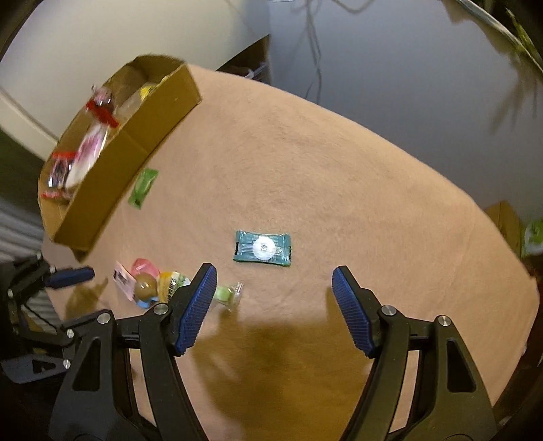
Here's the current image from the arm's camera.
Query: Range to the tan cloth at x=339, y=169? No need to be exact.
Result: about 0.18 metres
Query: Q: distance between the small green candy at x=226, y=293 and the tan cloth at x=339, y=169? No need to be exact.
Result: about 0.14 metres
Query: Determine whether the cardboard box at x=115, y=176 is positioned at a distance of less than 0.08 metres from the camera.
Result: no
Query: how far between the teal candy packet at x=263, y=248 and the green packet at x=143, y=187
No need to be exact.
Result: about 0.15 metres
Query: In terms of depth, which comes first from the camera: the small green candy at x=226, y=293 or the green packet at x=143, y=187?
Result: the small green candy
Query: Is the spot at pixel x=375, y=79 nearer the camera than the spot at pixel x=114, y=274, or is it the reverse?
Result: the spot at pixel x=114, y=274
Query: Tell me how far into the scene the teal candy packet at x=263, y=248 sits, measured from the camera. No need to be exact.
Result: about 0.16 metres
